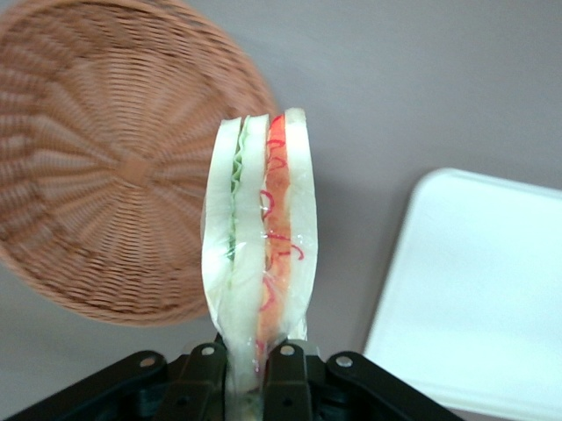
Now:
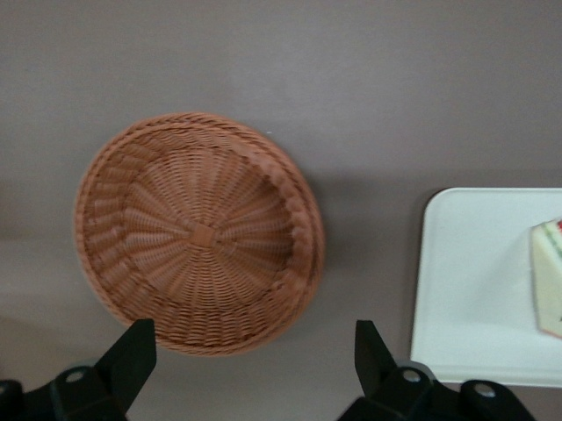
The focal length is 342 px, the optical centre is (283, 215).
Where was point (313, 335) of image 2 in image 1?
hidden
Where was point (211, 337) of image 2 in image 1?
[124, 300]
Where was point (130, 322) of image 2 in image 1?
[15, 263]
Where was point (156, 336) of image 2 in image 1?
[49, 287]
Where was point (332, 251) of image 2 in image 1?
hidden
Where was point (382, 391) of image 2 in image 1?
on the gripper
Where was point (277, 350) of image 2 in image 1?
[207, 330]
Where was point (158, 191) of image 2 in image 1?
[86, 100]
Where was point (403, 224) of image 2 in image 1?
[385, 202]
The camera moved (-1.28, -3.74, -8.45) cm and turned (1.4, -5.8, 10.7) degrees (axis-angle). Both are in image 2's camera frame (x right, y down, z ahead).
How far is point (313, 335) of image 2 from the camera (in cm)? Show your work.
Same point in image 1: hidden, so can't triangulate
Depth ≈ 46.7 cm
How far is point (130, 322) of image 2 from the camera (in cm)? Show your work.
Same point in image 1: (15, 263)
Lens distortion: small
With the camera's turn undone = (15, 263) rotated by (-1.4, 5.8, -10.7) degrees = (79, 311)
Parallax in x = 79 − 130 = -51 px
Pixels from centre = 79 − 283 = -204 px
Depth = (focal length × move right − pixels from centre × move ahead) / parallax = (342 × (-1.28) − (-204) × (-8.45)) / (-51) = (-437.76 − 1723.8) / (-51) = -2161.56 / (-51) = 42.4 cm
